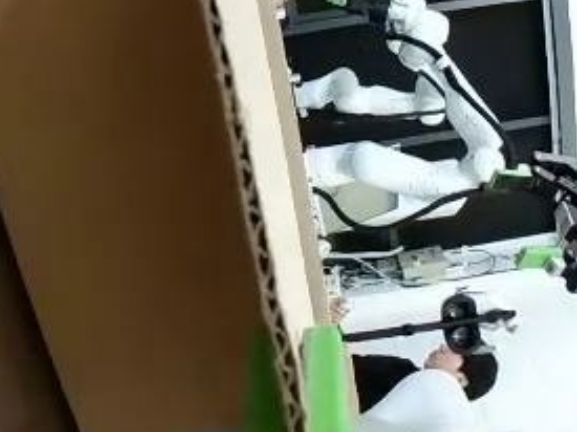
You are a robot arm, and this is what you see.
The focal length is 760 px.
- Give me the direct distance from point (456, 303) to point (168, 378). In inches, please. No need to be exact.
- 80 inches
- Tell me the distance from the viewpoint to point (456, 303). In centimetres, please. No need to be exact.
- 218 centimetres
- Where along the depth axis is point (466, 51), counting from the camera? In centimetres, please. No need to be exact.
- 485 centimetres
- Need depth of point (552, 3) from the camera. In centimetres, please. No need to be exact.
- 454 centimetres
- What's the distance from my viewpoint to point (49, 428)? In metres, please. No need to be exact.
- 0.26 metres
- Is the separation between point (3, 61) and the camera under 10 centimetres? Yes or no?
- no
